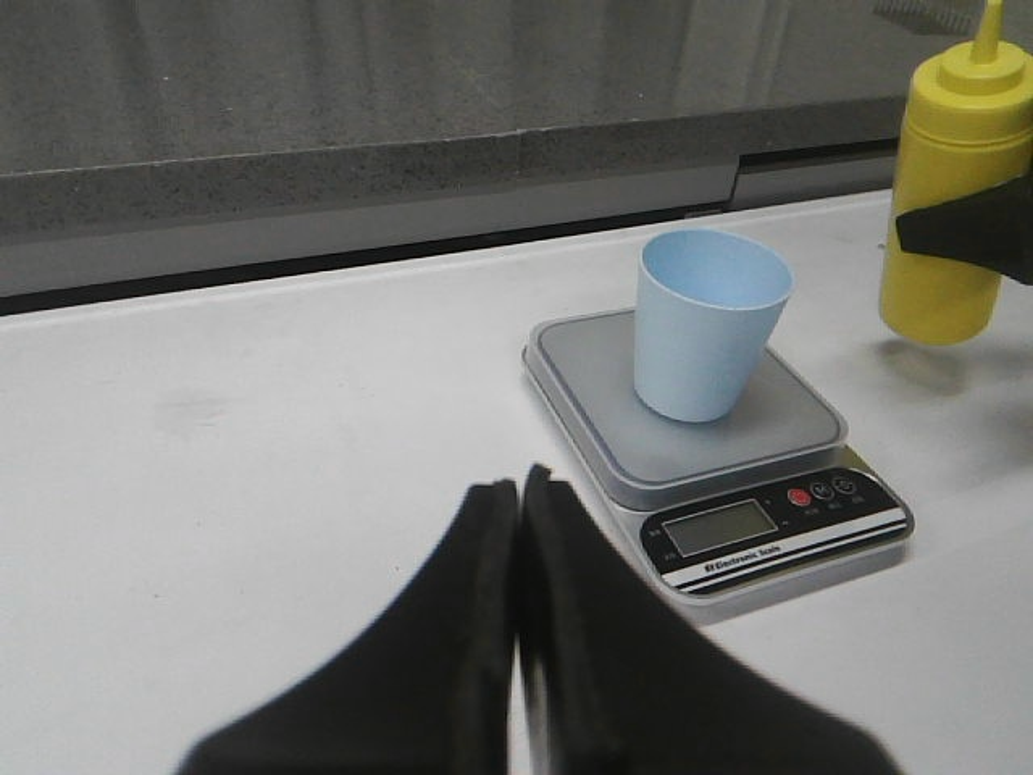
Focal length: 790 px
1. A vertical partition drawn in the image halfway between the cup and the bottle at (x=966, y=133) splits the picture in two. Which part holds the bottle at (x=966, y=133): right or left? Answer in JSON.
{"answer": "right"}
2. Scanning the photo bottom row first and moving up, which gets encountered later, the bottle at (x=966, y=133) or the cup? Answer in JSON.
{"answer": "the bottle"}
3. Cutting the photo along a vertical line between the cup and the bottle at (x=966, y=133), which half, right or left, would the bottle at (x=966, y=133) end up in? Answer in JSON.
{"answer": "right"}
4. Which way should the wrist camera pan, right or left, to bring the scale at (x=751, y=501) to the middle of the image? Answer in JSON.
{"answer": "right"}
